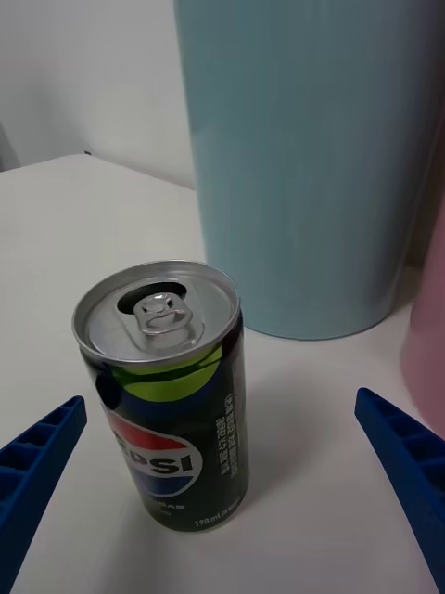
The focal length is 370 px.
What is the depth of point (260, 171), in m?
0.192
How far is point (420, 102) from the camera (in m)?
0.166
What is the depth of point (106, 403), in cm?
11.0
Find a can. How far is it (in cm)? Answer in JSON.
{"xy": [166, 408], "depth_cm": 10.4}
